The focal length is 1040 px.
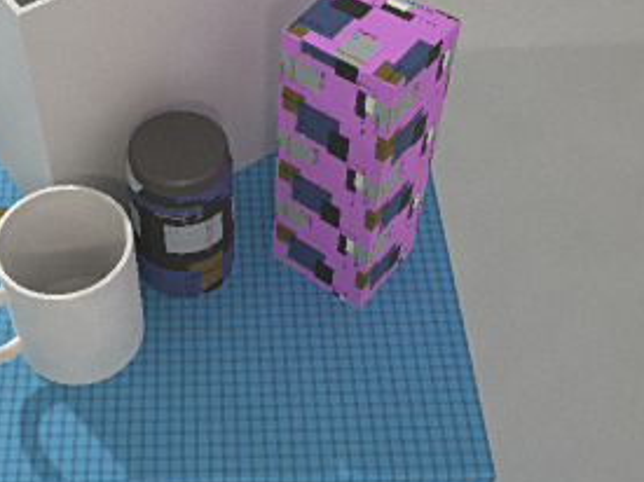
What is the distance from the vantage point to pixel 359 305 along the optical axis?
0.681m

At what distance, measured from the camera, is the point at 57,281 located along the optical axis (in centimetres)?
67.7

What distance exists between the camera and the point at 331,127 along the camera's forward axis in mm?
574

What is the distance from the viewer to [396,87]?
524mm

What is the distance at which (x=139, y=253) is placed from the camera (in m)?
0.661

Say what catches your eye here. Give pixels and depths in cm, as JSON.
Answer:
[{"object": "jar", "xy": [181, 202], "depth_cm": 59.9}, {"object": "box", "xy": [357, 132], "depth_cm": 56.4}]

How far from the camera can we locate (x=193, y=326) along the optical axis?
670 millimetres

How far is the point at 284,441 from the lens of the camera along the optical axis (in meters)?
0.627
